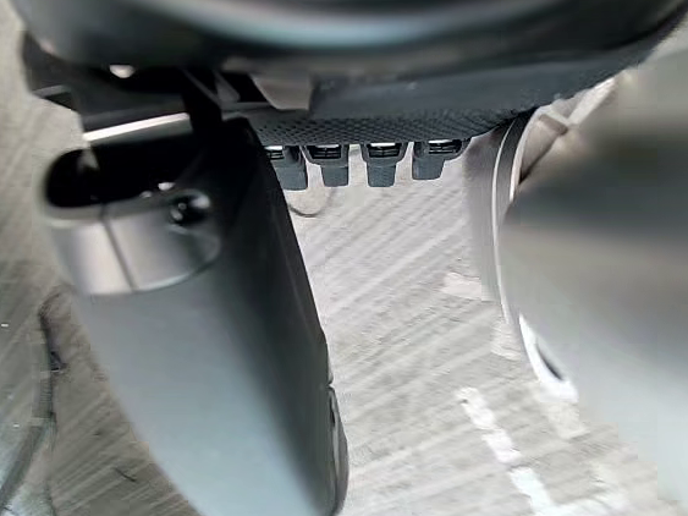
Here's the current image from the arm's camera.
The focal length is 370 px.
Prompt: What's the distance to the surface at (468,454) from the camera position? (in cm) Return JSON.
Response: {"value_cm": 73.3}

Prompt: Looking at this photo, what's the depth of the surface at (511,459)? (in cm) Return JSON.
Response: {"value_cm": 70.1}

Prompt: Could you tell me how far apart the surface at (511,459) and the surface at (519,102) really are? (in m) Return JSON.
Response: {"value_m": 0.800}

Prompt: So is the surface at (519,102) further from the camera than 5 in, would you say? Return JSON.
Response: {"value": false}

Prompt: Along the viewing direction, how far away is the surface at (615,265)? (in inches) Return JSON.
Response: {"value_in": 5.8}

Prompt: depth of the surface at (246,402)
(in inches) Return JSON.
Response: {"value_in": 2.6}

